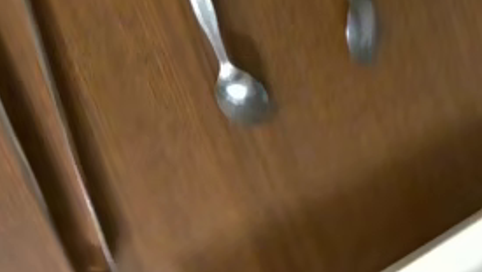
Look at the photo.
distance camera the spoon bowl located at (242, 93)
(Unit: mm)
~321 mm

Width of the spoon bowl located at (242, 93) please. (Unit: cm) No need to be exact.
~4 cm

